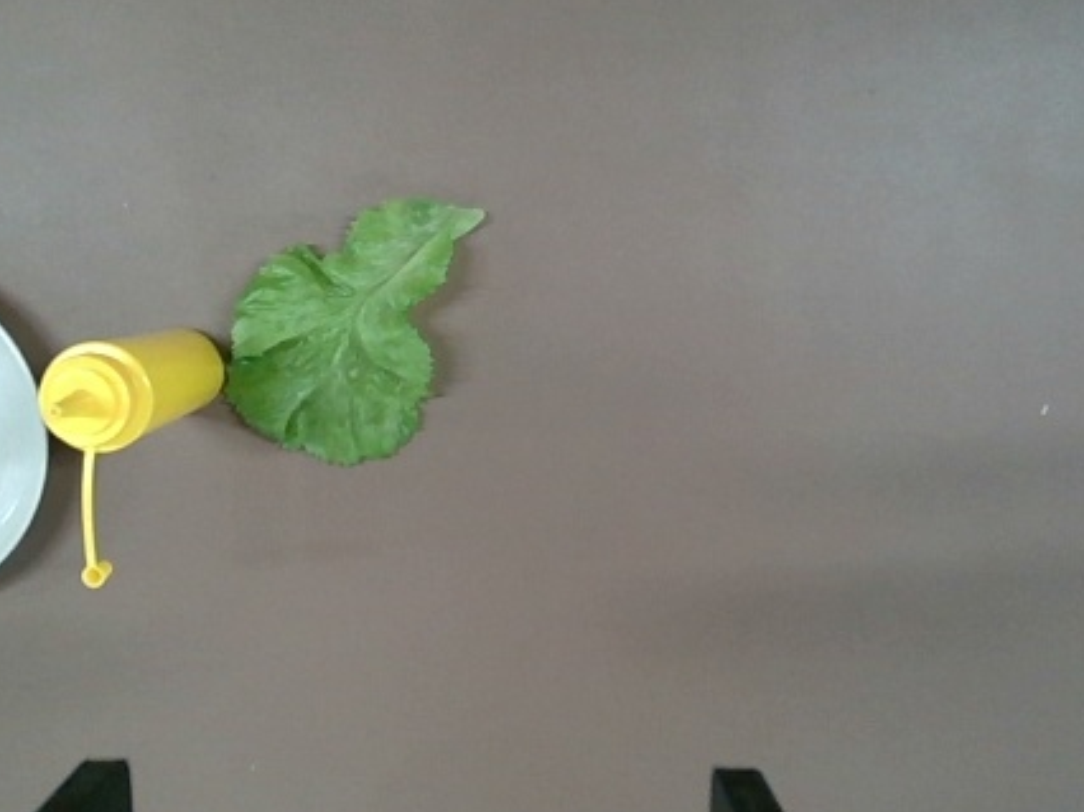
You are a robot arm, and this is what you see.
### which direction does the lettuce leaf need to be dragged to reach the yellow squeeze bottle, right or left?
left

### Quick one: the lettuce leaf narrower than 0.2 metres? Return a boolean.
True

